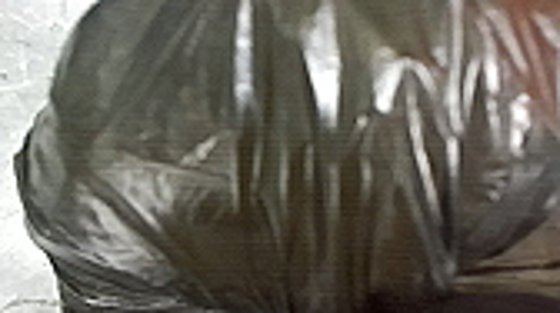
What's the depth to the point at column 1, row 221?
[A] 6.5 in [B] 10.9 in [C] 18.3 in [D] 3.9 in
[A]
